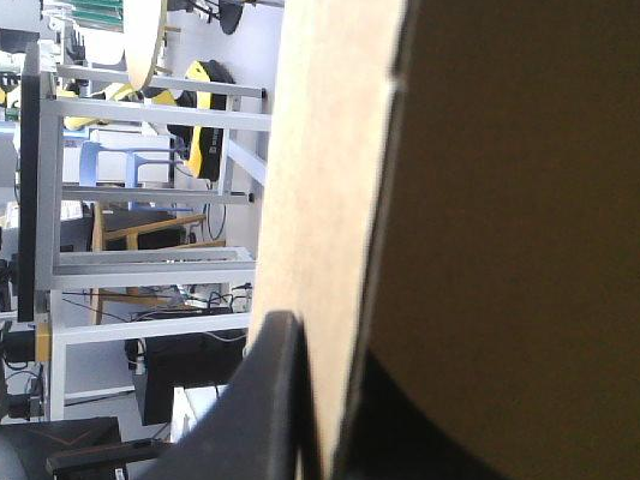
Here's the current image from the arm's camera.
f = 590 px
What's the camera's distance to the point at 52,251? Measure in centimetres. 189.3
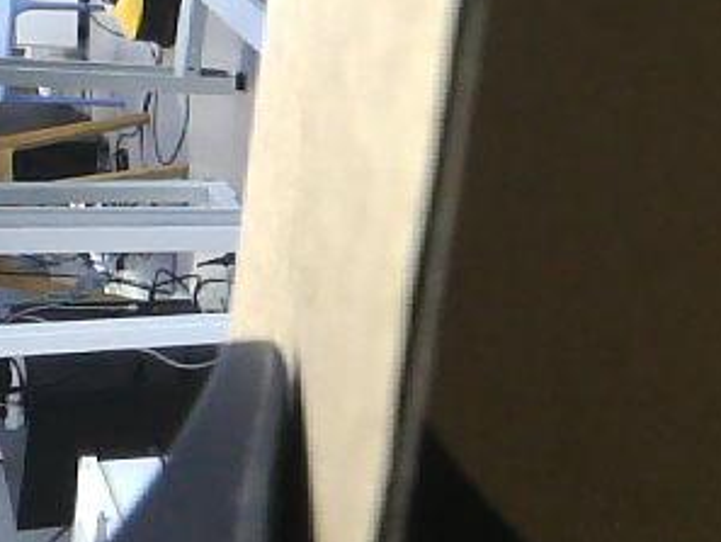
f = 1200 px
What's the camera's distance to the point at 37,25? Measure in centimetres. 431.0
